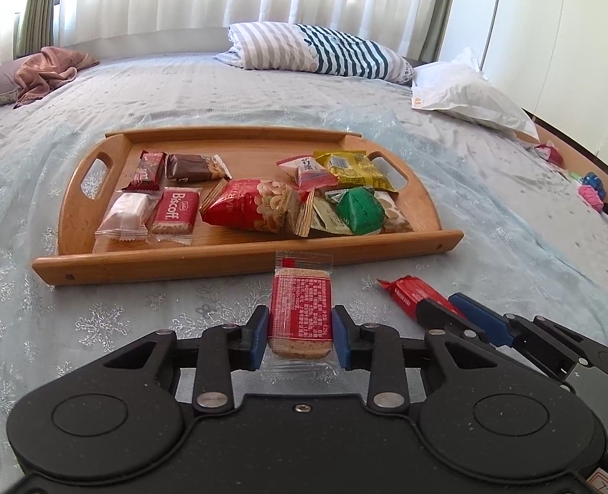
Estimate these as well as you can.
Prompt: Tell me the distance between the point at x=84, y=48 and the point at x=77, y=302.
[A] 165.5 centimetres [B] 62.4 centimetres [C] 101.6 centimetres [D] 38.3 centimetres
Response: [A]

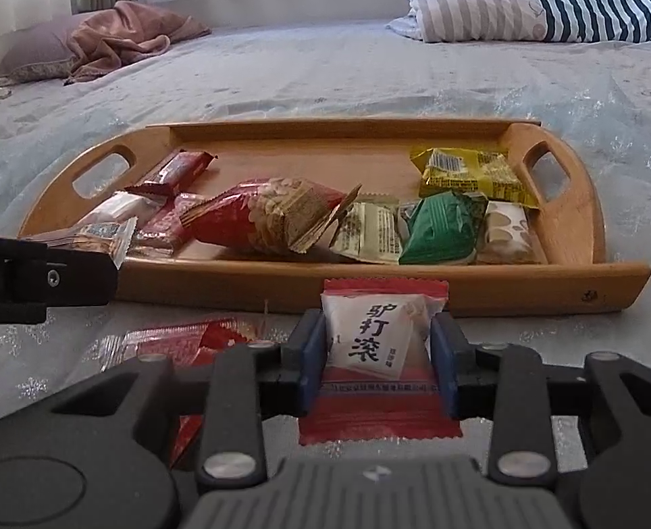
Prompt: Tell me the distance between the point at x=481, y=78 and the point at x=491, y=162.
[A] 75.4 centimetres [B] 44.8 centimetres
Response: [B]

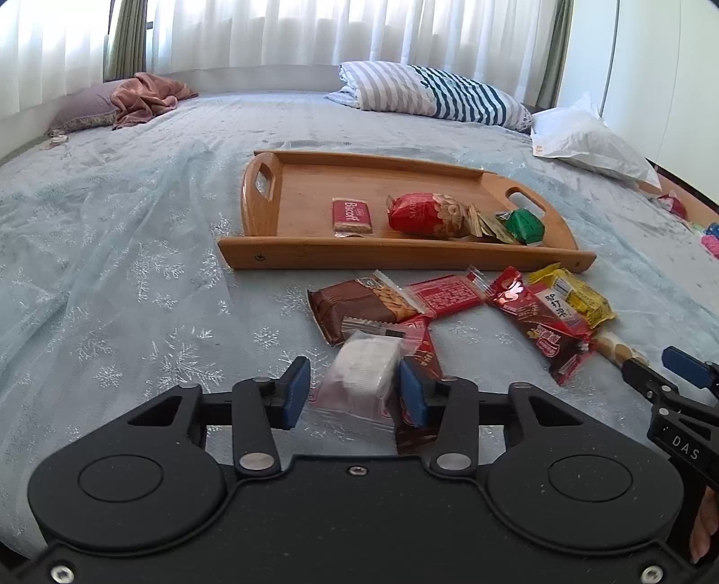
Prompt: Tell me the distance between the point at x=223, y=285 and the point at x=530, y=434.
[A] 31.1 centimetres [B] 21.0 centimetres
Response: [B]

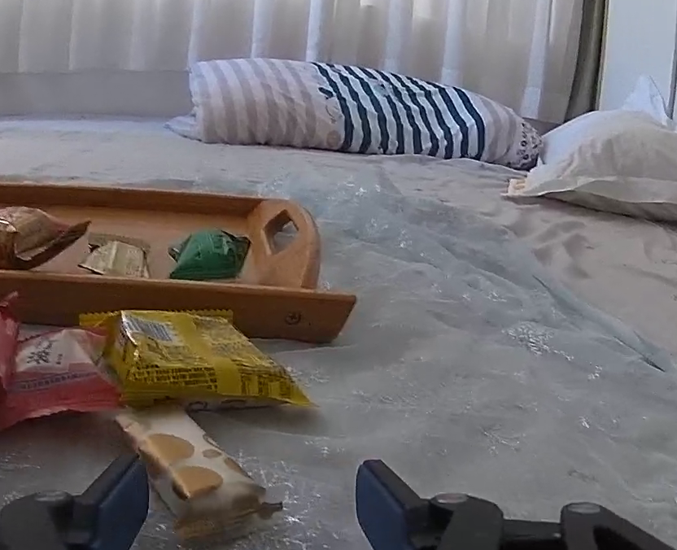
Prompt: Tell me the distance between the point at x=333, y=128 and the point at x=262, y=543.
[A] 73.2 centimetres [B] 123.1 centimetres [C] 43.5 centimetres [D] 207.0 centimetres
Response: [B]

